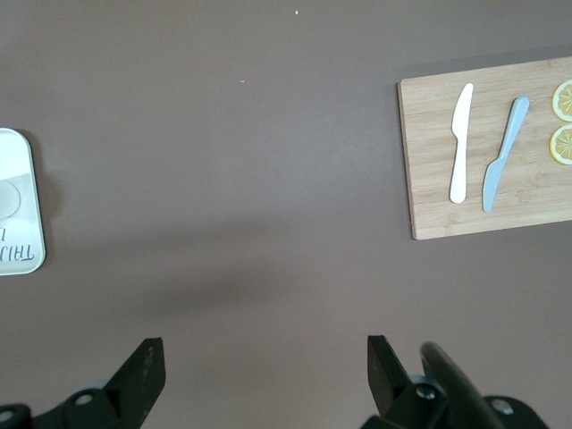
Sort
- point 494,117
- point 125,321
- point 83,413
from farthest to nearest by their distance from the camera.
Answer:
point 125,321, point 494,117, point 83,413

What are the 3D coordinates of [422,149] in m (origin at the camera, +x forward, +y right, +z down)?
(0.508, 0.198, -0.098)

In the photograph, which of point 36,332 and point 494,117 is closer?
point 494,117

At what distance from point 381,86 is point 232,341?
0.46 metres

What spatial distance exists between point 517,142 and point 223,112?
1.435ft

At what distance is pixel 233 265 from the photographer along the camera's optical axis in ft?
1.76

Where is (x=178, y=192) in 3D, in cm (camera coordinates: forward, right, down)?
(52.6, -16.7, -3.6)

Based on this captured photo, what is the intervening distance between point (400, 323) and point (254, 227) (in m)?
0.28

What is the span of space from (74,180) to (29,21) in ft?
0.77

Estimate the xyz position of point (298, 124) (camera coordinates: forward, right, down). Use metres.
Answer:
(0.517, 0.015, -0.137)

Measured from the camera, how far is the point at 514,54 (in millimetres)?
509

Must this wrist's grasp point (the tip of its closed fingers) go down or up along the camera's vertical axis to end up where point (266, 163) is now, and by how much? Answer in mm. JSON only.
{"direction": "up", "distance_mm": 140}

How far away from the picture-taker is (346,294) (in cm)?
54.1

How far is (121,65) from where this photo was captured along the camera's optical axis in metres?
0.51

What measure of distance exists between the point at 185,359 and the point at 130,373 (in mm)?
478

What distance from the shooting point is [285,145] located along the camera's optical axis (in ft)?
1.71

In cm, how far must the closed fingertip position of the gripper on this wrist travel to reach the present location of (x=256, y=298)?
38.6

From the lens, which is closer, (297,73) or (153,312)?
(297,73)

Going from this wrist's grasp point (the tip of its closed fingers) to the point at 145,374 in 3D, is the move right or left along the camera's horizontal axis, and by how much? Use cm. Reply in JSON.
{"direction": "left", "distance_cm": 4.3}

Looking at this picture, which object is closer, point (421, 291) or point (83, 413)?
point (83, 413)

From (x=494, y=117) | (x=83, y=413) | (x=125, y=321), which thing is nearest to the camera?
(x=83, y=413)

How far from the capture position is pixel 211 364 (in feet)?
1.81

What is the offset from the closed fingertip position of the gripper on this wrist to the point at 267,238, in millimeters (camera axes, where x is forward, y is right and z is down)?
(369, -21, -26)

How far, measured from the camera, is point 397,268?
1.765 feet

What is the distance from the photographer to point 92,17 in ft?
1.65

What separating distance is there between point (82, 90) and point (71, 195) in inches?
6.23

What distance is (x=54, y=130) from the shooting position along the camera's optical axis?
0.52 meters
